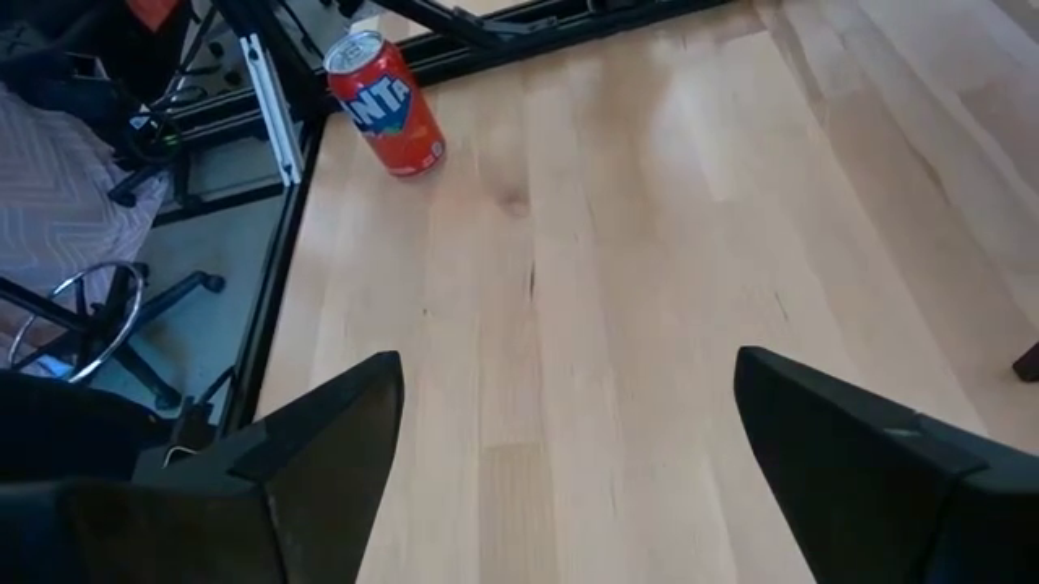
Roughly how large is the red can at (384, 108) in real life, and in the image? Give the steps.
True span ≈ 12.5 cm
Edge pixels: (347, 37), (419, 173)
Span in the image = √((419 - 347)² + (173 - 37)²) = 154 px
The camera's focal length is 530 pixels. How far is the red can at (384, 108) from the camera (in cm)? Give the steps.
Depth = focal length · true span / span in the image = 530 · 12.5 / 154 = 43.0 cm
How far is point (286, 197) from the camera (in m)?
0.544
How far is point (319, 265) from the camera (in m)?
0.482
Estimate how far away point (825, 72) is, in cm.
43.9
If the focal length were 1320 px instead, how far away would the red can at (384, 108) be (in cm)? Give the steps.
Depth = focal length · true span / span in the image = 1320 · 12.5 / 154 = 107.1 cm
